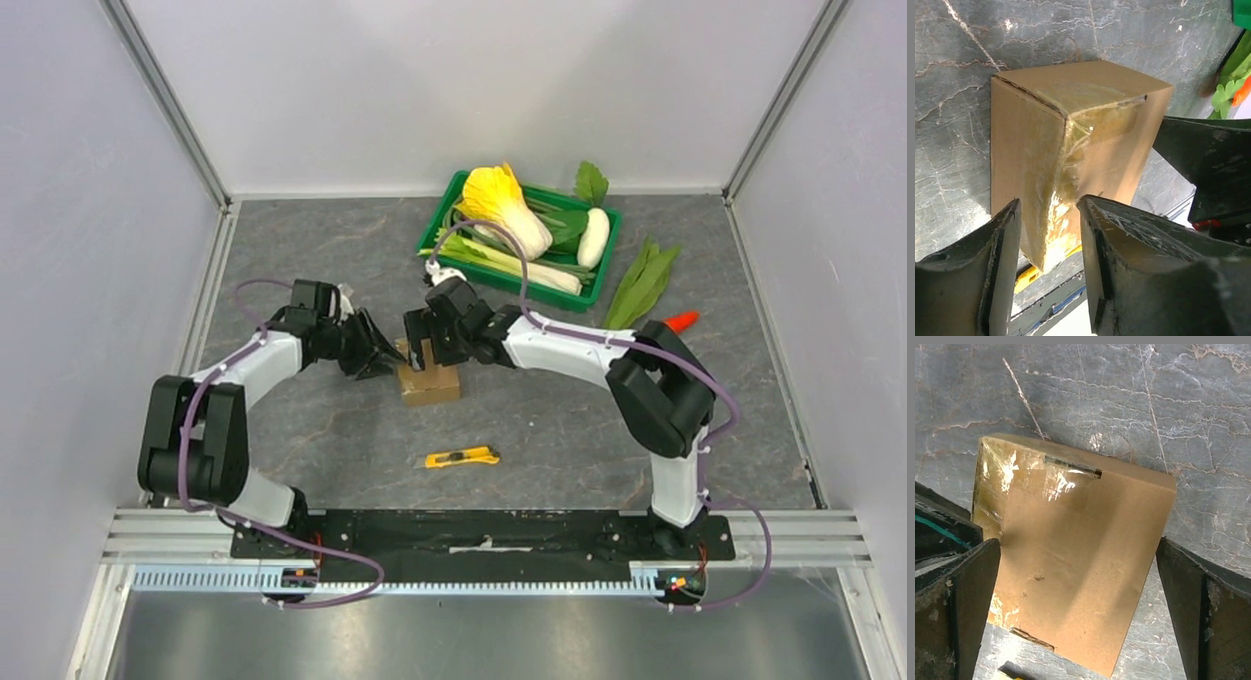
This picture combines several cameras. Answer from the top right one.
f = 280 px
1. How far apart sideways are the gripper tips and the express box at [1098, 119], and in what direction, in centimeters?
Best guess: 2.4 cm to the right.
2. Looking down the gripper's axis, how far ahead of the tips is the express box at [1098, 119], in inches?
The express box at [1098, 119]: 0.9 in.
